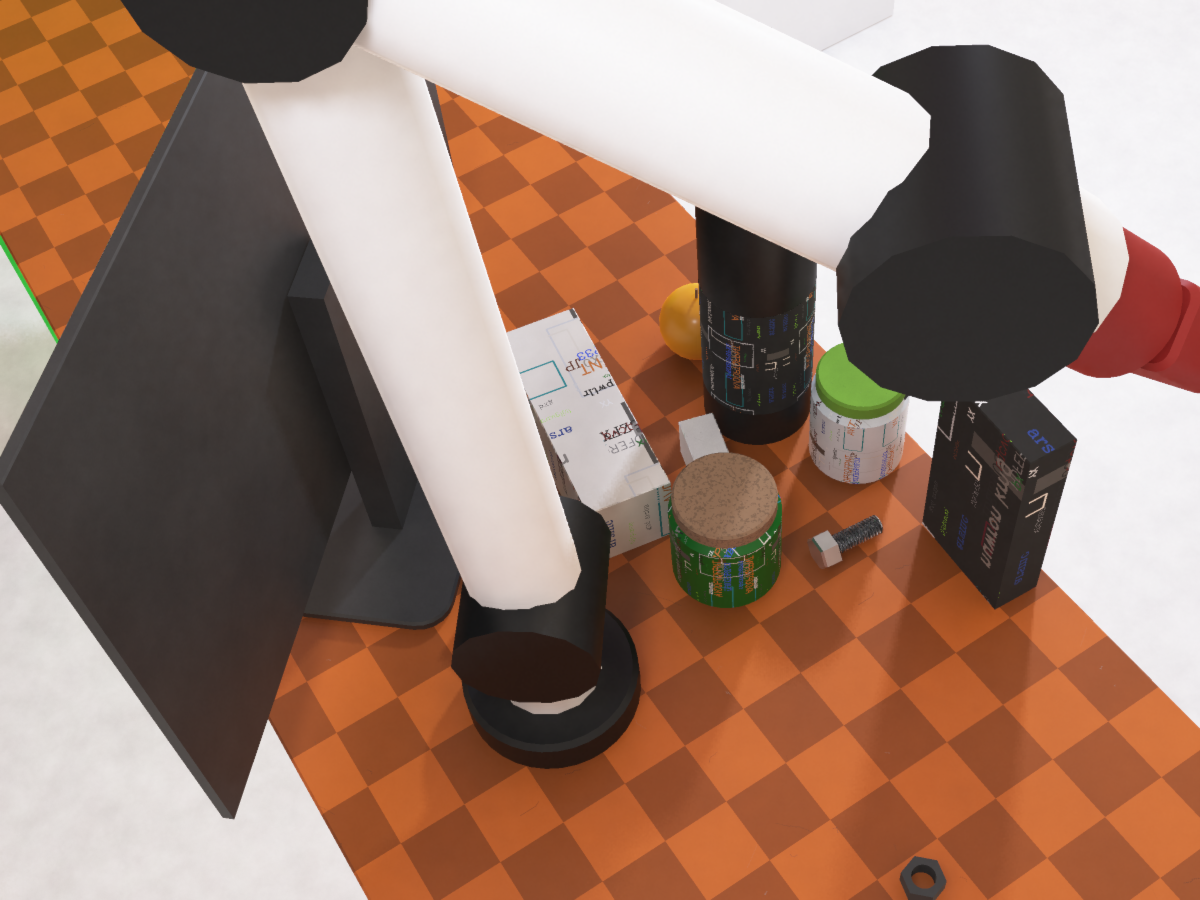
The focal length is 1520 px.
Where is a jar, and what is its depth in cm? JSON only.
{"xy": [725, 530], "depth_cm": 106.7}
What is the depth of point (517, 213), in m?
1.409
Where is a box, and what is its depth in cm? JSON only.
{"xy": [997, 489], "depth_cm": 103.0}
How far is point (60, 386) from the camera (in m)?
0.723
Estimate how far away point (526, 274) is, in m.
1.362
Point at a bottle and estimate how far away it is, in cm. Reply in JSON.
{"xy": [754, 331], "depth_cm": 111.6}
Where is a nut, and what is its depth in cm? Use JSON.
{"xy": [928, 869], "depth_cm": 100.1}
